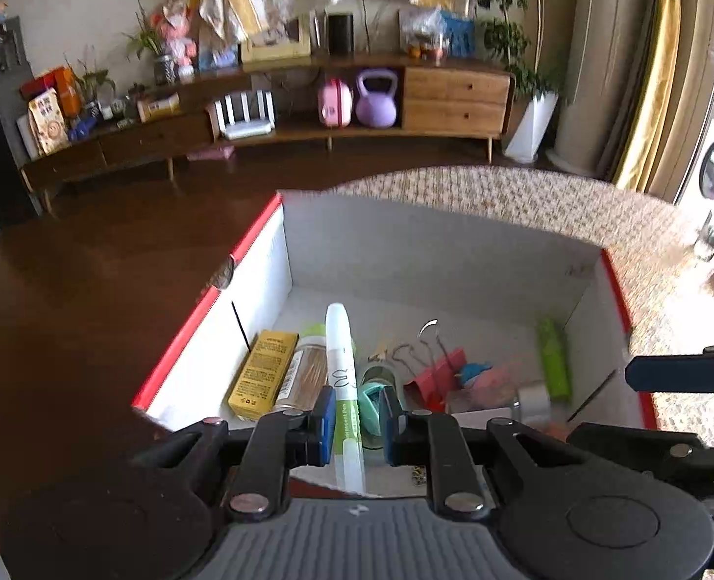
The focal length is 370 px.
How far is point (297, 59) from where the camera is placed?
1.425m

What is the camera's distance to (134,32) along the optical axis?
122.1cm

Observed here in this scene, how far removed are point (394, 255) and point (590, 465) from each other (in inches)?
10.41

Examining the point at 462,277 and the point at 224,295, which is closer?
the point at 224,295

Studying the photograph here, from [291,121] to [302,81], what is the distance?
23.5cm

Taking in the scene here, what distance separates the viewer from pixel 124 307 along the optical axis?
105.3 cm

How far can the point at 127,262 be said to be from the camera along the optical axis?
1.200 metres

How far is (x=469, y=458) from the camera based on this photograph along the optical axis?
0.254ft

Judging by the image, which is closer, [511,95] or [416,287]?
[416,287]

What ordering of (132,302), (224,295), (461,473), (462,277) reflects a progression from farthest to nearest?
(132,302) > (462,277) > (224,295) > (461,473)

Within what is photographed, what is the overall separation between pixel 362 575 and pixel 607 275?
27.7 cm

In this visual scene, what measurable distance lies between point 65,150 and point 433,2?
6.177ft

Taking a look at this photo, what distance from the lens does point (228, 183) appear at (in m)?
1.539

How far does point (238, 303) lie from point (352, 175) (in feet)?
4.582

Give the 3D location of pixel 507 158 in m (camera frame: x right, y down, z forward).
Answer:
(0.780, -0.691, 1.712)

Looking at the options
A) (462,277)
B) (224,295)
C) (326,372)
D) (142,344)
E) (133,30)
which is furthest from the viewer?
(133,30)

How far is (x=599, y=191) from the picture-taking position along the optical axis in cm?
55.3

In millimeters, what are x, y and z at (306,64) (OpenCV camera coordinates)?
(-216, -964, 1348)

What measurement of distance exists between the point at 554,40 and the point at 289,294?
6.321ft

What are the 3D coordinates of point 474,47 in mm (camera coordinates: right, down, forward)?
(593, -1242, 1506)

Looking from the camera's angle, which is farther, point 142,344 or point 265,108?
point 265,108

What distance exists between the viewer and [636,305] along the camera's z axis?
0.353 m

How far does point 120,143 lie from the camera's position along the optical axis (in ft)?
4.463
